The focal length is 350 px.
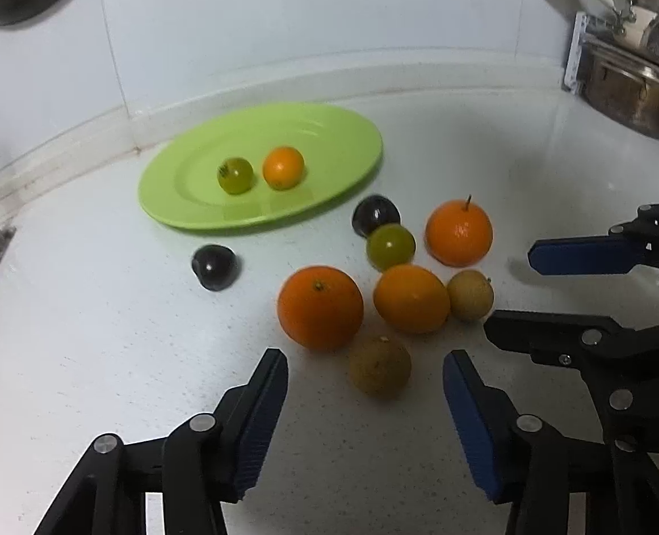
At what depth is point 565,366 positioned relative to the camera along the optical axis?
10.2 centimetres

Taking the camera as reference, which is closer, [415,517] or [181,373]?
[415,517]

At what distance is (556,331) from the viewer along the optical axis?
103 millimetres

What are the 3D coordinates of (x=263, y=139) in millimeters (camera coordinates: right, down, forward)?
(-66, -123, 319)

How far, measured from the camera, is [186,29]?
0.294 metres

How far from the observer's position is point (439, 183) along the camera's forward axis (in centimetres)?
25.3

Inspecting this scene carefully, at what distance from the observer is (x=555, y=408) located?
0.124 m

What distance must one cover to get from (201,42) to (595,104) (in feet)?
1.965

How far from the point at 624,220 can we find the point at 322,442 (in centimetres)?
28.4

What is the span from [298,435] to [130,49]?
402 mm

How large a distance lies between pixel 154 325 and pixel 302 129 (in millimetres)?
234

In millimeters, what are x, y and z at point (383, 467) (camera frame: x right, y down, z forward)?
(19, 79, 120)

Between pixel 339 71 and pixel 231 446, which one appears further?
pixel 339 71

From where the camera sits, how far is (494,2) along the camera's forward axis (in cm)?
35.5

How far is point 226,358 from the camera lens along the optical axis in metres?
0.162

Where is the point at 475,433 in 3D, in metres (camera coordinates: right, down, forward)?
(0.036, 0.042, 0.075)

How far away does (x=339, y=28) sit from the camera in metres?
0.347

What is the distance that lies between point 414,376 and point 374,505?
0.060 metres

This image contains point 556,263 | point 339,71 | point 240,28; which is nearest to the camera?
point 556,263

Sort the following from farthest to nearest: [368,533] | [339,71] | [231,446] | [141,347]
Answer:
[339,71] → [141,347] → [368,533] → [231,446]

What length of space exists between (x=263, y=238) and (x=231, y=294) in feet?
0.157

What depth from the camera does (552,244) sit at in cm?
14.1
